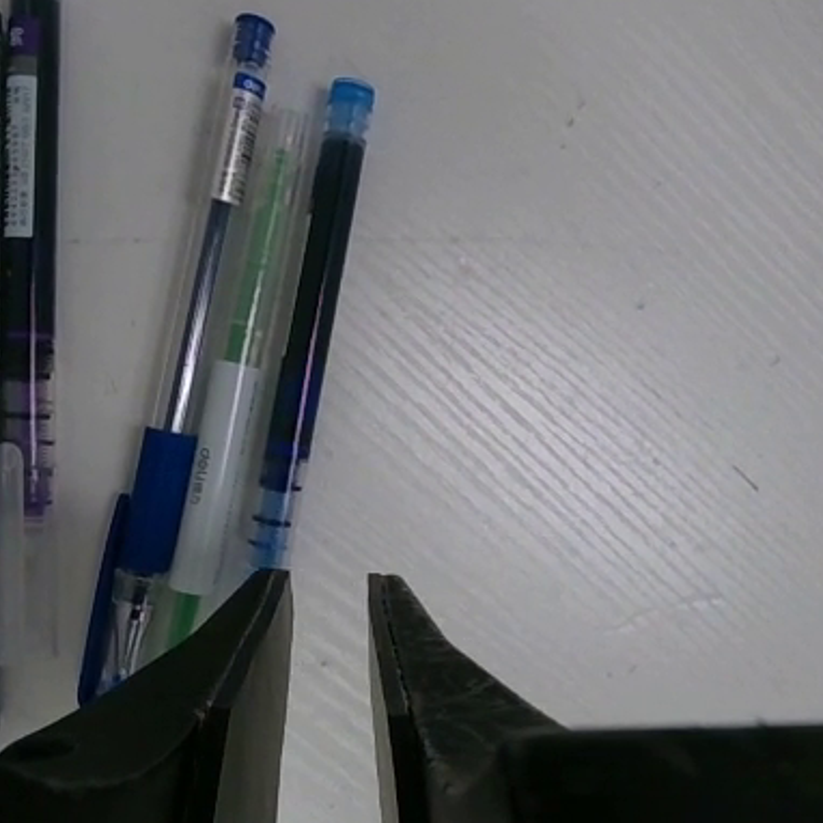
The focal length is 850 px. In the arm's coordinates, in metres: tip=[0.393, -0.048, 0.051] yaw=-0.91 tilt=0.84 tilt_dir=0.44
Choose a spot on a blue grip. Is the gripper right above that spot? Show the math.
Blue grip: pixel (169, 453)
Where the gripper would land: (292, 557)
Gap right in the image ≈ -0.026 m
Gap up in the image ≈ 0.023 m
Image right, in the arm's axes = (cos(yaw), sin(yaw)) = (cos(-0.91), sin(-0.91)) = (0.614, -0.790)
Image up, in the arm's axes = (-sin(yaw), cos(yaw)) = (0.790, 0.614)
Move = gap right × image right + gap up × image up = -0.026 × (0.614, -0.790) + 0.023 × (0.790, 0.614) = (0.002, 0.035) m
Goal = tip + move = (0.393, -0.048) + (0.002, 0.035) = (0.395, -0.013) m
Length of the move = √(0.002² + 0.035²) = 0.035 m
Lined up (within 0.02 m)? 0.035 ≥ 0.02, so no
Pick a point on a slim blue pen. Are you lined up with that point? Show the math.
Slim blue pen: pixel (350, 95)
Where the gripper would land: (292, 557)
Gap right in the image ≈ 0.011 m
Gap up in the image ≈ 0.096 m
Image right, in the arm's axes = (cos(yaw), sin(yaw)) = (cos(-0.91), sin(-0.91)) = (0.614, -0.790)
Image up, in the arm's axes = (-sin(yaw), cos(yaw)) = (0.790, 0.614)
Move = gap right × image right + gap up × image up = 0.011 × (0.614, -0.790) + 0.096 × (0.790, 0.614) = (0.083, 0.050) m
Goal = tip + move = (0.393, -0.048) + (0.083, 0.050) = (0.476, 0.002) m
Length of the move = √(0.083² + 0.050²) = 0.097 m
Lined up (within 0.02 m)? 0.097 ≥ 0.02, so no
